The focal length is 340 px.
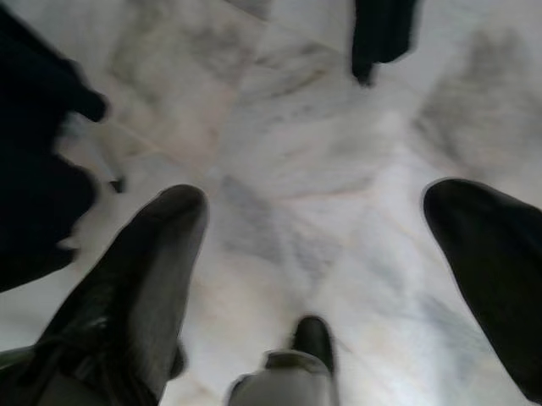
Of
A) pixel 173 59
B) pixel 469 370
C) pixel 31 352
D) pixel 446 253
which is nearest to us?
pixel 31 352

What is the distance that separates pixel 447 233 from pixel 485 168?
1.963 ft

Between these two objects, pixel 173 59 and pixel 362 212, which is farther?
pixel 173 59

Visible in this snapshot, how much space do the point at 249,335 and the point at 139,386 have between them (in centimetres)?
59.0

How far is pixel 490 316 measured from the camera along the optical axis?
0.08m

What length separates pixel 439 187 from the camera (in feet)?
0.32

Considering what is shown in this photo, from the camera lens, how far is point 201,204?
0.320ft

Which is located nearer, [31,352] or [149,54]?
[31,352]

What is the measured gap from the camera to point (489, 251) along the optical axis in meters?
0.07

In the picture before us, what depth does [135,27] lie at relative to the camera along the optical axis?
83.3 centimetres

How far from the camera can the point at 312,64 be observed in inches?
26.94

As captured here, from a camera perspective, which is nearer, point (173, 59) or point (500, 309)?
point (500, 309)

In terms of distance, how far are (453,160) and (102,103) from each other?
0.56m

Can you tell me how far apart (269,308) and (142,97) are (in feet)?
1.86

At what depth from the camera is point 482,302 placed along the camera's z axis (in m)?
0.08

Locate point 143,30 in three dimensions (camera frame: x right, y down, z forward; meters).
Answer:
(-0.313, -0.405, 0.830)

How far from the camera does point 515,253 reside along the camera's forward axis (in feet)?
0.22

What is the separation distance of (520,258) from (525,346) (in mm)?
18

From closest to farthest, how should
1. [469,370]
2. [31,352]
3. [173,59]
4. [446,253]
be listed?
[31,352]
[446,253]
[469,370]
[173,59]

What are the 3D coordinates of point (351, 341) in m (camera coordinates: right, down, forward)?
(0.133, 0.245, 0.589)

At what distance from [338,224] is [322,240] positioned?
0.134 ft

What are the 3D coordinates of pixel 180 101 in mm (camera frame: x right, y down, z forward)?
(-213, -223, 795)

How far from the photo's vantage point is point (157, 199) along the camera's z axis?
0.299ft
